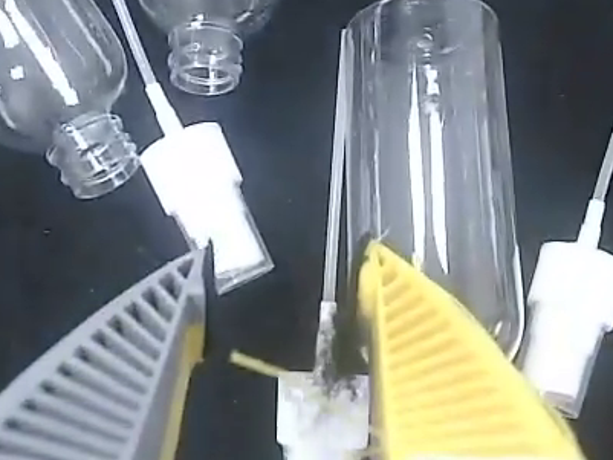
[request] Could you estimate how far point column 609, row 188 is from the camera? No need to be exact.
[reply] Somewhere near 23 centimeters.
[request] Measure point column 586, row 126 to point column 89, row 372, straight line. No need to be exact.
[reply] My estimate is 19 centimeters.
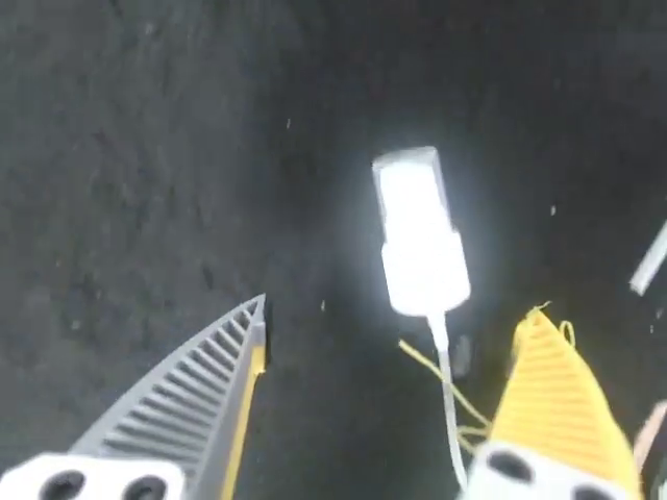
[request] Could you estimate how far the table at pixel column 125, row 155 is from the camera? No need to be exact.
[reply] Somewhere near 14 centimeters.
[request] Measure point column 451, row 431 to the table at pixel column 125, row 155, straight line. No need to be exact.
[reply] My estimate is 15 centimeters.
